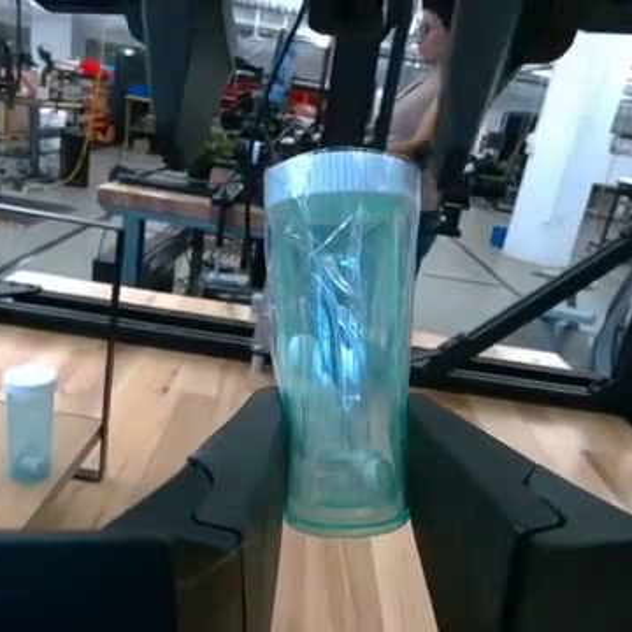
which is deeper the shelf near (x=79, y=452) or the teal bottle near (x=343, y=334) the shelf
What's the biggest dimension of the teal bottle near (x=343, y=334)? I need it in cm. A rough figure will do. 6 cm
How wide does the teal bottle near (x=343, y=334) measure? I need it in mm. 24 mm
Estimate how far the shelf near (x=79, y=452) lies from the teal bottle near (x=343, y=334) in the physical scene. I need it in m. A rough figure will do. 0.30 m
